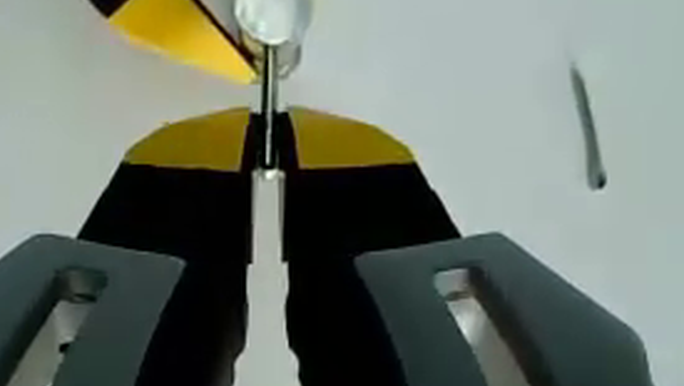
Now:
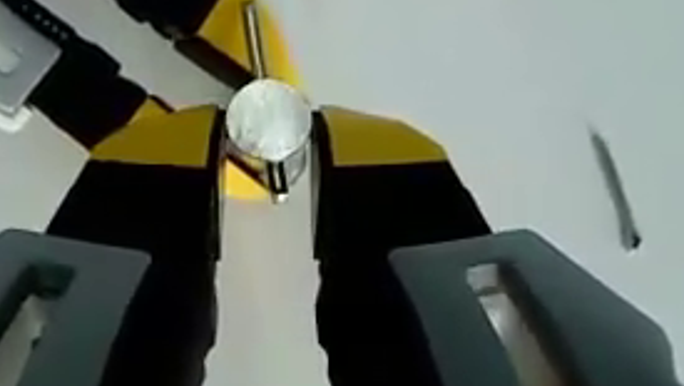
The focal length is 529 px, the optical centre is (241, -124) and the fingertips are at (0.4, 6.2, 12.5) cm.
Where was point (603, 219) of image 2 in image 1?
[574, 156]
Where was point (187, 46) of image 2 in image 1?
out of view
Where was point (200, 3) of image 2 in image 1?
out of view
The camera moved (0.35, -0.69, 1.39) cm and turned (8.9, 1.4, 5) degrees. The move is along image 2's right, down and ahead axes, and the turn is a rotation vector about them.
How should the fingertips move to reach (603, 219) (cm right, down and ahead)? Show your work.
Same point in image 1: (574, 156)
Lens distortion: too large to triangulate
Depth ≈ 12.9 cm
Right of the camera ≈ 13.4 cm
Down from the camera ≈ 12.7 cm
Offset = (right, down, depth) - fingertips = (13.4, 12.7, 12.9) - (0.4, 6.2, 12.5) = (13.0, 6.5, 0.4) cm
Between the fingers? no
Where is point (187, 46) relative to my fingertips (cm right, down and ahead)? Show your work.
Same point in image 1: out of view, so can't triangulate
Depth ≈ 13.4 cm
Right of the camera ≈ -1.4 cm
Down from the camera ≈ 4.5 cm
Offset = (right, down, depth) - fingertips = (-1.4, 4.5, 13.4) - (0.4, 6.2, 12.5) = (-1.8, -1.7, 0.9) cm
Between the fingers? maybe
